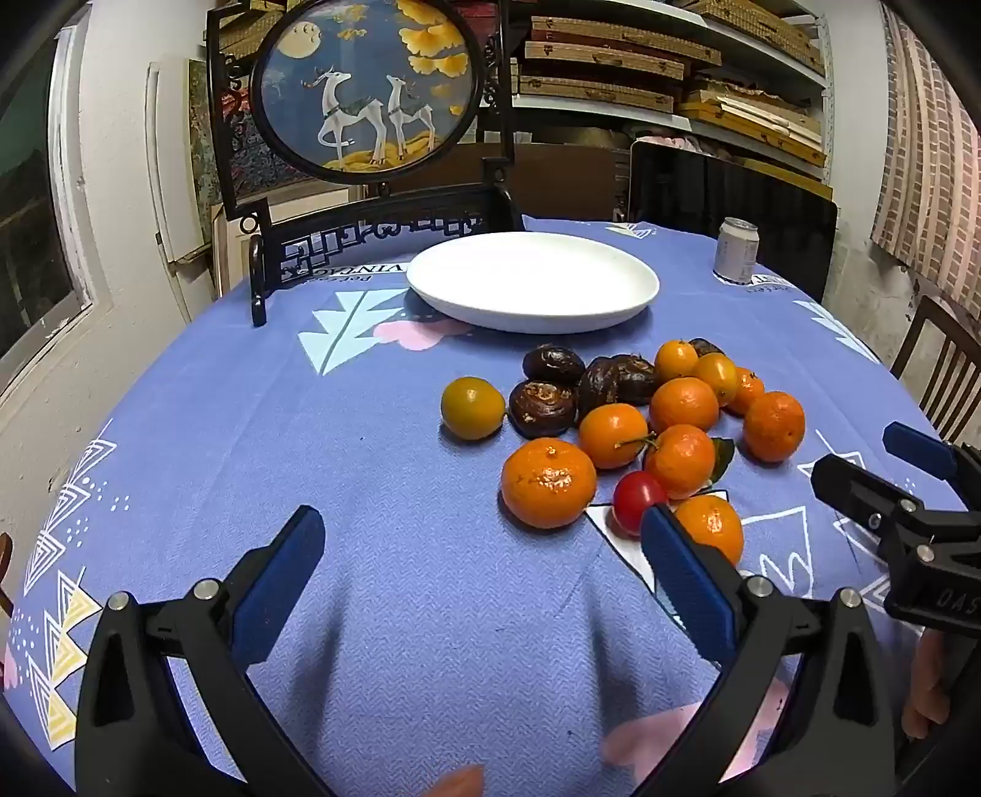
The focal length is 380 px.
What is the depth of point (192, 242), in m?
1.01
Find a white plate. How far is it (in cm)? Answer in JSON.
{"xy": [536, 283], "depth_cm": 39.5}
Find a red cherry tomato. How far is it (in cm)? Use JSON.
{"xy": [638, 491], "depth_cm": 16.3}
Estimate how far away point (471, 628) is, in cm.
13.7
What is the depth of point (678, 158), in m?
0.89
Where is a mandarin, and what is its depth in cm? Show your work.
Pixel: (550, 477)
Opposite edges: (514, 515), (580, 449)
Span in the image = √((580 - 514)² + (515 - 449)²) = 93 px
True span ≈ 4.3 cm
Distance from the camera = focal length × true span / span in the image = 380 × 4.3 / 93 = 17.6 cm
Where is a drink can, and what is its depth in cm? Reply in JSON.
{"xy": [737, 247], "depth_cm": 41.7}
